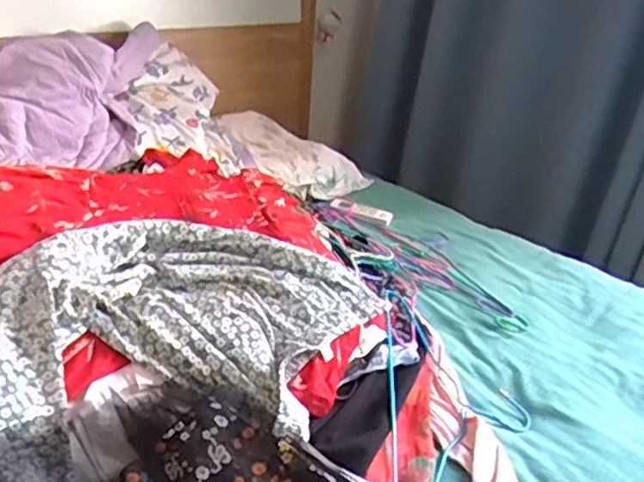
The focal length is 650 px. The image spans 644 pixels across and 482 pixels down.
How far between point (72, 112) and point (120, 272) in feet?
1.223

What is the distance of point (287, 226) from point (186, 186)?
0.619 feet

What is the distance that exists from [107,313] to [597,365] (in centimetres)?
74.6

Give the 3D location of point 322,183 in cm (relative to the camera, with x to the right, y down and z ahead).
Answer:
(0.1, -13.0, 147.6)

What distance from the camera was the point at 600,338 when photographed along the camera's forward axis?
1.119 meters

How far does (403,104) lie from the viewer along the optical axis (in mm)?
2107

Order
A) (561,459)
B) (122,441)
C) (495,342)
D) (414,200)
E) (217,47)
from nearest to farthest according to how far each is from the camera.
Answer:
(122,441) → (561,459) → (495,342) → (414,200) → (217,47)

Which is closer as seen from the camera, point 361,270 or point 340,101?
point 361,270

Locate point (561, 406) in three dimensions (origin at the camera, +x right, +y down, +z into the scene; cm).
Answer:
(33.2, 23.0, 93.4)

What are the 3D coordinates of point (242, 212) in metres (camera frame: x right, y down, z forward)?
(-0.132, -0.048, 1.080)

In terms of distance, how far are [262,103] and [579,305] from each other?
102.2cm

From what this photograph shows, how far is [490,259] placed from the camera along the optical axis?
51.27 inches

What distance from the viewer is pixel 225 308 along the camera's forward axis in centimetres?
83.3

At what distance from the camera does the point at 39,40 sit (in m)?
1.105

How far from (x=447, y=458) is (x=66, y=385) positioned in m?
0.459

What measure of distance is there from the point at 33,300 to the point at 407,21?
1553mm

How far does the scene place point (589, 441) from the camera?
87.1cm

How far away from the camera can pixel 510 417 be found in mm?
913

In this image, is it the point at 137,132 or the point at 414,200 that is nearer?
the point at 137,132

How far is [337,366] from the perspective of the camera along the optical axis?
845 mm

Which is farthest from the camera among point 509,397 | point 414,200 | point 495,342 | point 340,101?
point 340,101

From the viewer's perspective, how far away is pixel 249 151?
1384 millimetres

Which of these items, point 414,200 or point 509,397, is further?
point 414,200
